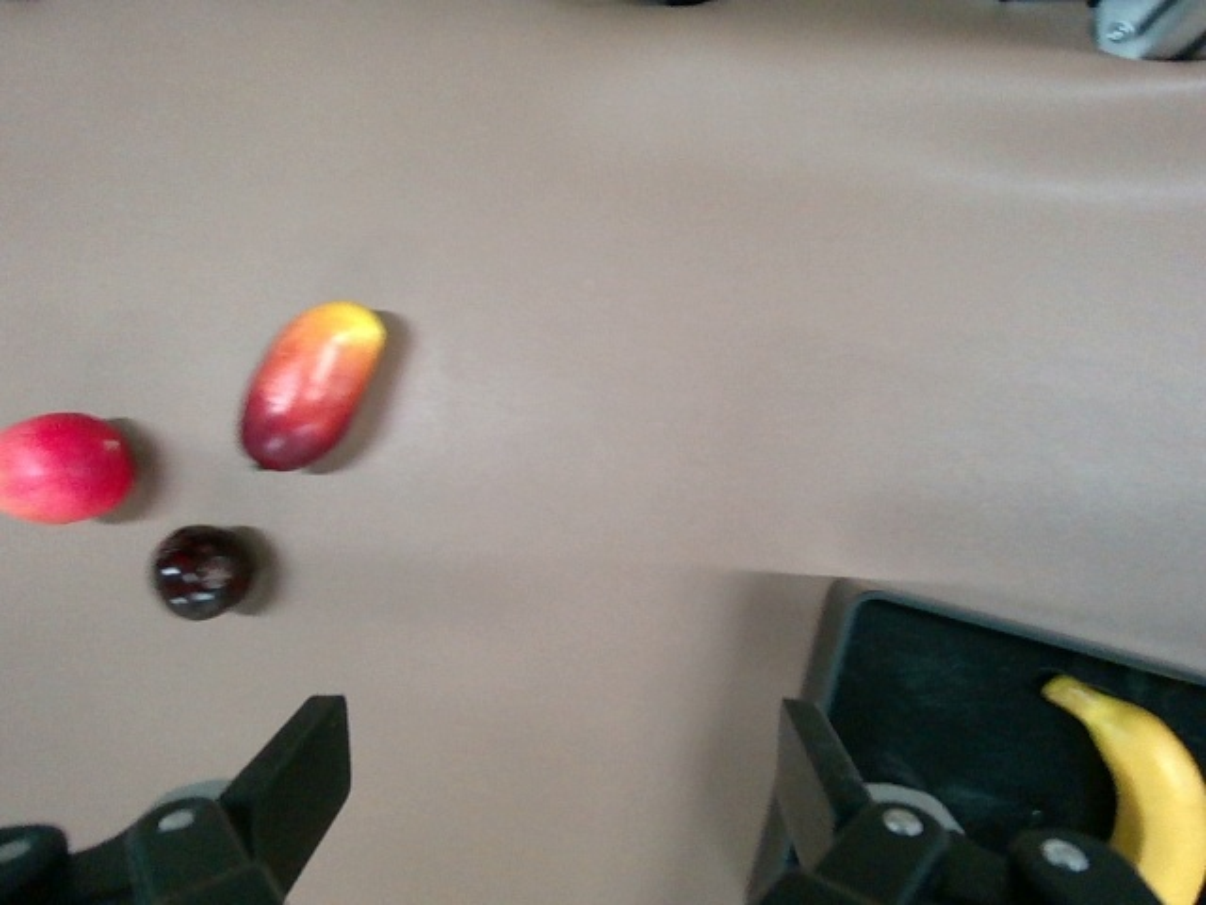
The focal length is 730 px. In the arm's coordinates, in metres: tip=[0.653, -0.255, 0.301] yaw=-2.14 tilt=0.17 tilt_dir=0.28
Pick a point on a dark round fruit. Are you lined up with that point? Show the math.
Dark round fruit: pixel (202, 566)
Where the gripper would land: (656, 569)
Gap right in the image ≈ -0.284 m
Gap up in the image ≈ 0.007 m
Image right, in the arm's axes = (cos(yaw), sin(yaw)) = (cos(-2.14), sin(-2.14)) = (-0.539, -0.842)
Image up, in the arm's axes = (-sin(yaw), cos(yaw)) = (0.842, -0.539)
Move = gap right × image right + gap up × image up = -0.284 × (-0.539, -0.842) + 0.007 × (0.842, -0.539) = (0.159, 0.235) m
Goal = tip + move = (0.653, -0.255) + (0.159, 0.235) = (0.812, -0.020) m
Length of the move = √(0.159² + 0.235²) = 0.284 m
Lined up (within 0.02 m)? 0.284 ≥ 0.02, so no
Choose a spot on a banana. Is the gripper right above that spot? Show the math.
Banana: pixel (1157, 838)
Where the gripper would land: (656, 569)
Gap right in the image ≈ 0.274 m
Gap up in the image ≈ -0.142 m
Image right, in the arm's axes = (cos(yaw), sin(yaw)) = (cos(-2.14), sin(-2.14)) = (-0.539, -0.842)
Image up, in the arm's axes = (-sin(yaw), cos(yaw)) = (0.842, -0.539)
Move = gap right × image right + gap up × image up = 0.274 × (-0.539, -0.842) + (-0.142) × (0.842, -0.539) = (-0.267, -0.154) m
Goal = tip + move = (0.653, -0.255) + (-0.267, -0.154) = (0.386, -0.409) m
Length of the move = √((-0.267)² + (-0.154)²) = 0.308 m
Lined up (within 0.02 m)? 0.308 ≥ 0.02, so no
